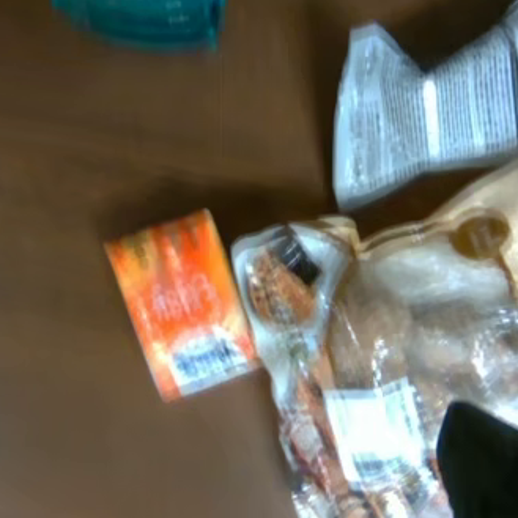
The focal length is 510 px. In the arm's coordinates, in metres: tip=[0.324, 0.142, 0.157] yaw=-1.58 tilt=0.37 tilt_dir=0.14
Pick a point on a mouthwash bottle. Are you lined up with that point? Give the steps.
Mouthwash bottle: pixel (145, 0)
Going straight down, the gripper lands at: (211, 296)
Error right in the image ≈ -0.026 m
Error up in the image ≈ 0.122 m
Image right, in the arm's axes = (cos(yaw), sin(yaw)) = (cos(-1.58), sin(-1.58)) = (-0.009, -1.000)
Image up, in the arm's axes = (-sin(yaw), cos(yaw)) = (1.000, -0.009)
Move = error right * image right + error up * image up = -0.026 * (-0.009, -1.000) + 0.122 * (1.000, -0.009) = (0.122, 0.025) m
Goal = tip + move = (0.324, 0.142) + (0.122, 0.025) = (0.446, 0.167) m
Length of the move = sqrt(0.122^2 + 0.025^2) = 0.125 m
Lined up (within 0.02 m)? 0.125 >= 0.02, so no
